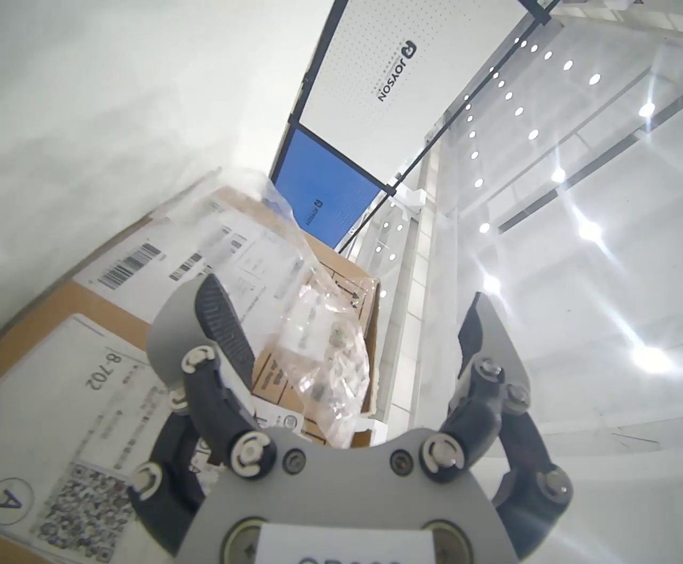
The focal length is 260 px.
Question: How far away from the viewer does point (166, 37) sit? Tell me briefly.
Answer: Along the camera's viewing axis, point (166, 37) is 0.09m out.

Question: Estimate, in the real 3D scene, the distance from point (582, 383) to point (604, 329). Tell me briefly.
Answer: Going straight from point (582, 383) to point (604, 329) covers 0.75m.

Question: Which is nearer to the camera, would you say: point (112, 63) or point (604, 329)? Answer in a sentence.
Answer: Measured from the camera, the closer of point (112, 63) and point (604, 329) is point (112, 63).

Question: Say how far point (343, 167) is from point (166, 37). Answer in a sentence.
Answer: The actual distance between point (343, 167) and point (166, 37) is close to 2.60m.

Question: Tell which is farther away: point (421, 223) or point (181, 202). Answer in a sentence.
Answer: In terms of distance to the camera, between point (421, 223) and point (181, 202) the larger belongs to point (421, 223).

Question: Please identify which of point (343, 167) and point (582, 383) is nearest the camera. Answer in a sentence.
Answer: Checking point (343, 167) against point (582, 383), the one with less depth is point (343, 167).

